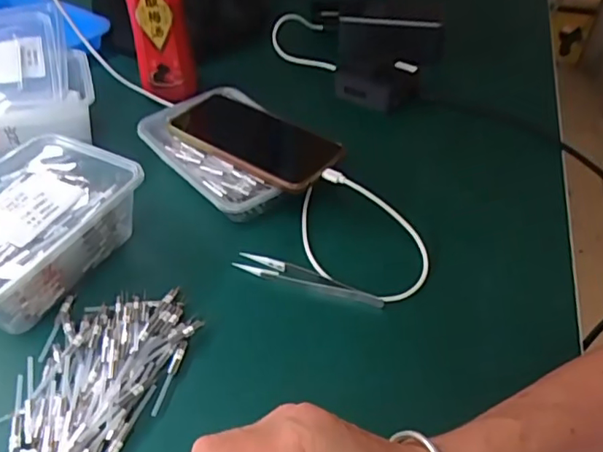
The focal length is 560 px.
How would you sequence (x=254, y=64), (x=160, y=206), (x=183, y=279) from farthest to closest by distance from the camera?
(x=254, y=64) → (x=160, y=206) → (x=183, y=279)

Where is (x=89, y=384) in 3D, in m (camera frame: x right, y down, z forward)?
(-0.144, 0.108, 0.367)

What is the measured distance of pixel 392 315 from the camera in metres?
0.431

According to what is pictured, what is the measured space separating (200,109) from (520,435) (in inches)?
17.23

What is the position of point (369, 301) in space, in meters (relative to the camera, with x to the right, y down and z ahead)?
(0.053, 0.060, 0.433)

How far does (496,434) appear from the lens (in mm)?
272

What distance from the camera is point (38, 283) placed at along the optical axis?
40.7cm

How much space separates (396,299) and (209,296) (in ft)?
0.487

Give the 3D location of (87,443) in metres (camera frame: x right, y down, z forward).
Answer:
(-0.134, 0.137, 0.336)

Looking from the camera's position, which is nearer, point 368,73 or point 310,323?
point 310,323

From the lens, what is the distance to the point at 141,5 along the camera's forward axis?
0.590m

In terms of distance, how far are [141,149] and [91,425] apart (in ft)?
0.943

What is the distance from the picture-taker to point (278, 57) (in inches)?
28.46

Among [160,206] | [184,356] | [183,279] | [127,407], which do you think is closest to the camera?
[127,407]

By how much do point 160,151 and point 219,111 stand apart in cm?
7.9

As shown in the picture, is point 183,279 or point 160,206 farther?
point 160,206

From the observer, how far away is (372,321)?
0.427m

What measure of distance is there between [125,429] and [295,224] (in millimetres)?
224

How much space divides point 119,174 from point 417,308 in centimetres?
26.4

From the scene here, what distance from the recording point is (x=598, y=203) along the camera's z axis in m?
1.692

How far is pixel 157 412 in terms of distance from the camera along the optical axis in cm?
36.5

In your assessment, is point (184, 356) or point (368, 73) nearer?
point (184, 356)

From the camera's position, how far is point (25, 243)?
1.363 feet
